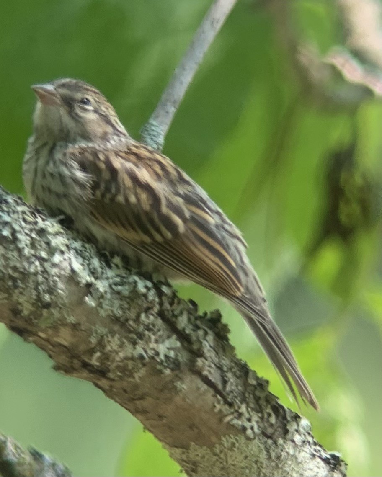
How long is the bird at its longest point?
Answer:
~0.126 m.
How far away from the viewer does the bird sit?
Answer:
~0.310 m.
